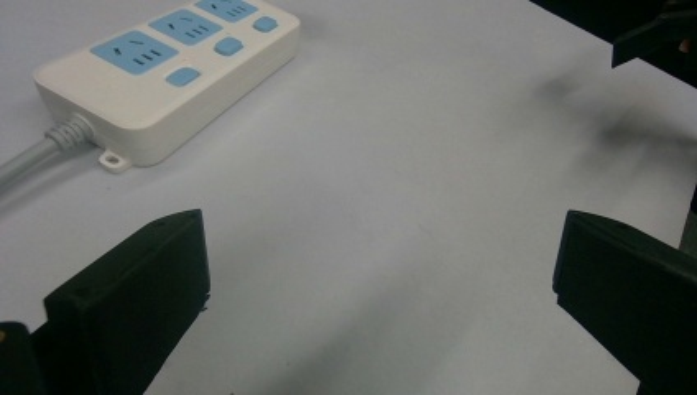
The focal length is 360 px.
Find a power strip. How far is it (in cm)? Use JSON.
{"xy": [168, 69], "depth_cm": 20.1}
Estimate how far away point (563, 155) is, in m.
0.298
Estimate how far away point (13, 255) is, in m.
0.154
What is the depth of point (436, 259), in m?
0.203
